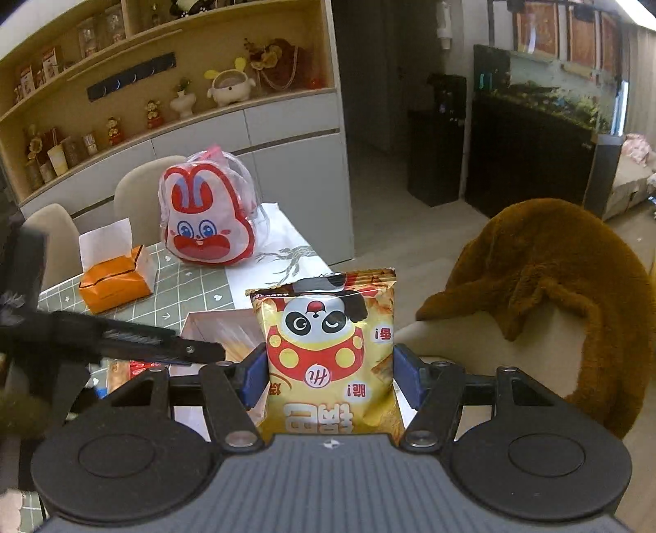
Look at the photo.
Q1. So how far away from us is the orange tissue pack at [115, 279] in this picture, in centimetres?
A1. The orange tissue pack at [115, 279] sits about 48.3 cm away.

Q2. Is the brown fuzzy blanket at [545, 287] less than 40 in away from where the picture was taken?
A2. yes

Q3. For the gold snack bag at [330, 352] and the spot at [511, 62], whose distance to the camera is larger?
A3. The spot at [511, 62] is further away.

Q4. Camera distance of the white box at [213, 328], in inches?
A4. It's roughly 15.8 in from the lens.

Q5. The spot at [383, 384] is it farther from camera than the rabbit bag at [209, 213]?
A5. no

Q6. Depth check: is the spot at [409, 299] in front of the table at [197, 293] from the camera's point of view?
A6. no

